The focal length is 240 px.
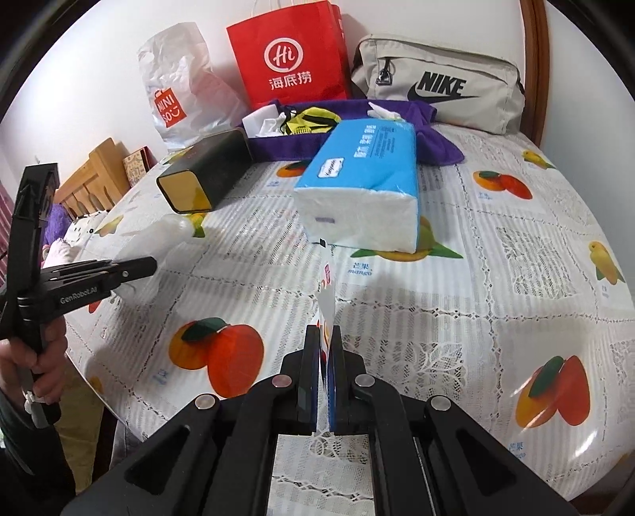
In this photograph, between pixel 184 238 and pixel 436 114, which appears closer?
pixel 184 238

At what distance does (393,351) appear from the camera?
0.14m

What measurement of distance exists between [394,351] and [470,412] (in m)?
0.06

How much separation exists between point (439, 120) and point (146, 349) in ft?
1.83

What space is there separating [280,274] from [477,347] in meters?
0.15

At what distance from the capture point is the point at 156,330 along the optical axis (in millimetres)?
171

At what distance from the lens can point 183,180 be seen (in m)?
0.24

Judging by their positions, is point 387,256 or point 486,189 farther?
point 486,189

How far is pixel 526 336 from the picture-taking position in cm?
11.9

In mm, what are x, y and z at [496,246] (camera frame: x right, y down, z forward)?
(149, -20, 170)

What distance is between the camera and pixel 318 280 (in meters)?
0.18

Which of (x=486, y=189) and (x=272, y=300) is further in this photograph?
(x=486, y=189)

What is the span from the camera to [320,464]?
0.327ft

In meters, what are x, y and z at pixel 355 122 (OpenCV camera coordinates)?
(0.035, -0.161, 0.231)

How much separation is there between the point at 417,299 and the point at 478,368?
0.06 metres

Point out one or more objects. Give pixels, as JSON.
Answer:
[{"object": "small fruit-print sachet", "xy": [328, 294]}]

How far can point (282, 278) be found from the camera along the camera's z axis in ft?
0.60

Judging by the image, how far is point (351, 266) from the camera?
0.18 metres
